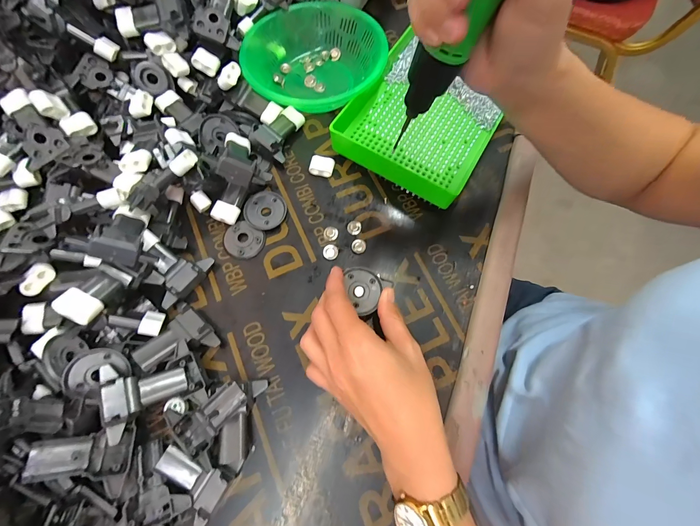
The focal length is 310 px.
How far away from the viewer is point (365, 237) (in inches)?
12.59

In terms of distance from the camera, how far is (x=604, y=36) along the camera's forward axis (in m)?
0.86

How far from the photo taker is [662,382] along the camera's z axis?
0.567ft

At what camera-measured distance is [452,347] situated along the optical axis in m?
0.29

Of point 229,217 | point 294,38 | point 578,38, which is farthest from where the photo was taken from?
point 578,38

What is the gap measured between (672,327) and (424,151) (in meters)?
0.25

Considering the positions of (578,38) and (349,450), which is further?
(578,38)

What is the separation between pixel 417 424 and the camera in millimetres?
209

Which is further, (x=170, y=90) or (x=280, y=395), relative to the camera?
(x=170, y=90)

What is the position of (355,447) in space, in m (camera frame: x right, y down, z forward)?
(0.005, 0.155, 0.258)

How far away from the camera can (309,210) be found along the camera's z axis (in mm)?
327

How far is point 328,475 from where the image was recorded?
0.25 metres

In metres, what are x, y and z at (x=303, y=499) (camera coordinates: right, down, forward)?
(-0.037, 0.189, 0.245)

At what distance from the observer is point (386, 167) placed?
1.024ft

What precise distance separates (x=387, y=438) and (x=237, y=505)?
139 mm

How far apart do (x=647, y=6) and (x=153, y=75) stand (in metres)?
1.26

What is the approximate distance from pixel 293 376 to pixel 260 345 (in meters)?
0.04

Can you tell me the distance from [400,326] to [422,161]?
188mm

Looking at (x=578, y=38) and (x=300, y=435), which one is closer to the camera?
(x=300, y=435)

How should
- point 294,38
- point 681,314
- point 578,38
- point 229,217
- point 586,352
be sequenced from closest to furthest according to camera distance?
1. point 681,314
2. point 586,352
3. point 229,217
4. point 294,38
5. point 578,38

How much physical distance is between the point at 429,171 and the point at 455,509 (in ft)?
0.95

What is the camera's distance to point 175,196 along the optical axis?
30.6cm

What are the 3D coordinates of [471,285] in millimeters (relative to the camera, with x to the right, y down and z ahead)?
(121, 22, 305)
